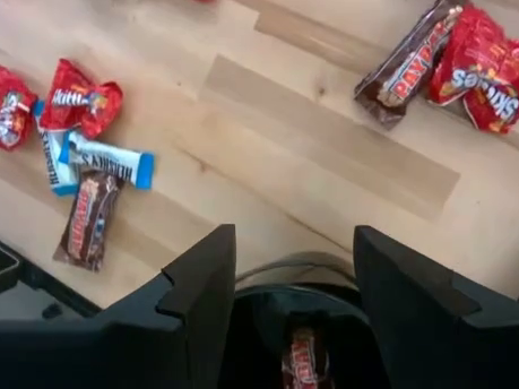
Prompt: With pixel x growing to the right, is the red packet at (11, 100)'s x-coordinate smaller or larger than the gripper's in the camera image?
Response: smaller

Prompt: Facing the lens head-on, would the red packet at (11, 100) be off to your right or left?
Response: right

